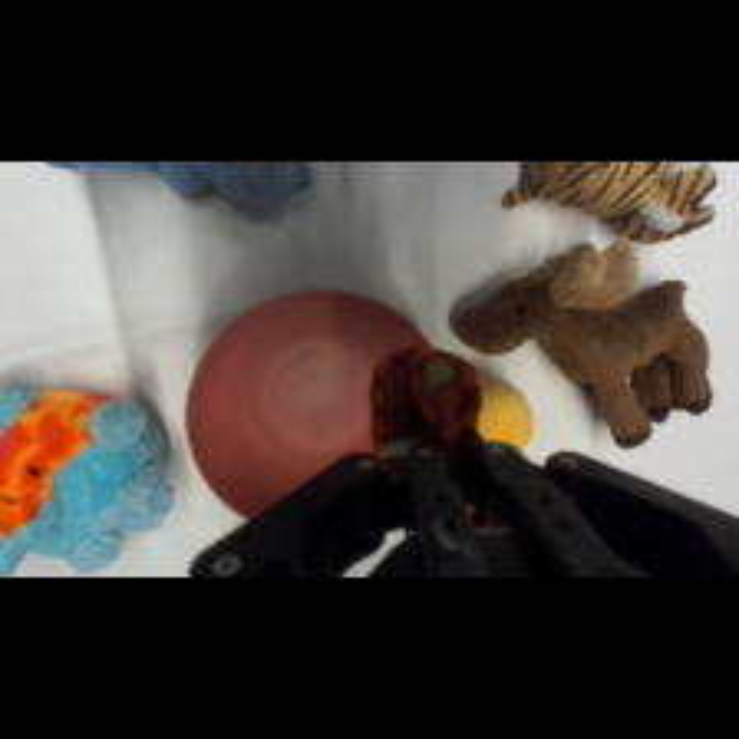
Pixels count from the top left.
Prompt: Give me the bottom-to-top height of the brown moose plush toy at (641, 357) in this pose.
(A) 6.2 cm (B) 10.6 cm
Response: A

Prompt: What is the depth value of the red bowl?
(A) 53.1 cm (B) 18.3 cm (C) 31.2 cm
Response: C

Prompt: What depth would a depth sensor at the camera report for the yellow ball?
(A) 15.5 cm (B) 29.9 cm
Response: B

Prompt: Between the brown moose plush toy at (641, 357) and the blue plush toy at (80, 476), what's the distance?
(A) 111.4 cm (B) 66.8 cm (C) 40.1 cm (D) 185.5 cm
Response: C

